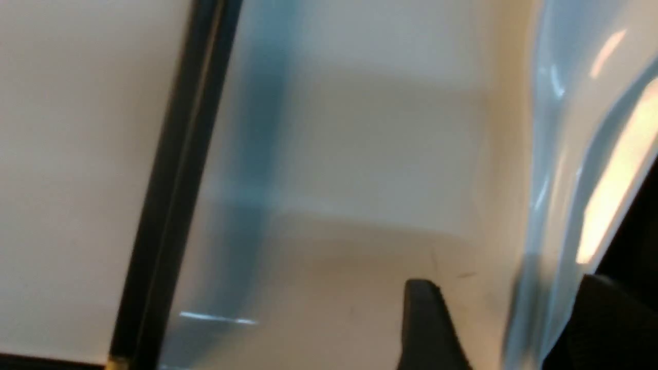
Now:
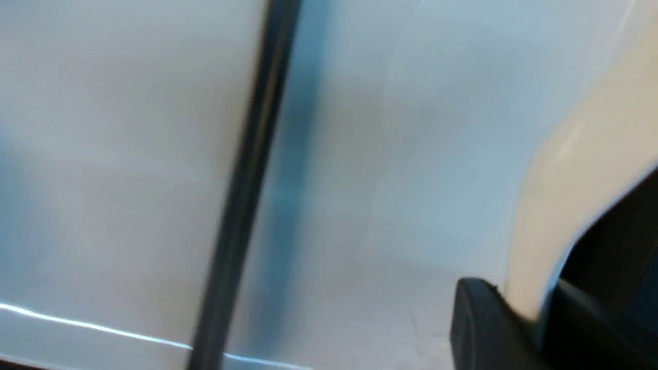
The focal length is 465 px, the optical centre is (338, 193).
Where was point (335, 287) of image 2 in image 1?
[322, 207]
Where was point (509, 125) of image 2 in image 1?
out of view
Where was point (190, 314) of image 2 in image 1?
[122, 252]
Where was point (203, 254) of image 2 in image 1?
[131, 164]
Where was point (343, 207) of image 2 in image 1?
[329, 87]
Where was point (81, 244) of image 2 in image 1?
out of view
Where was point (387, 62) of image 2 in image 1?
out of view
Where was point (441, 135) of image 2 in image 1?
out of view
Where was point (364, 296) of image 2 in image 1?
[363, 219]
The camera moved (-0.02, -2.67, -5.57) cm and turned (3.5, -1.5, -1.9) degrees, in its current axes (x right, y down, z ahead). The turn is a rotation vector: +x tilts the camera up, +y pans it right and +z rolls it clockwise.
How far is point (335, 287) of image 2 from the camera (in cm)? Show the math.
Same point in image 1: (322, 207)
Lens distortion: small
With the camera's turn undone = (322, 207) rotated by (-3.5, 1.5, 1.9) degrees = (333, 235)
Disparity in y = 235 - 287 = -52 px
Pixels from centre = 235 - 193 = 42 px
Depth = (focal length × move down - pixels from centre × move ahead) / disparity = (465 × (-2.67) - 42 × (-5.57)) / (-52) = (-1241.55 - (-233.94)) / (-52) = -1007.61 / (-52) = 19.4 cm
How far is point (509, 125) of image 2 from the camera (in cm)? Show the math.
Same point in image 1: out of view, so can't triangulate
Depth by eye ≈ 17.3 cm
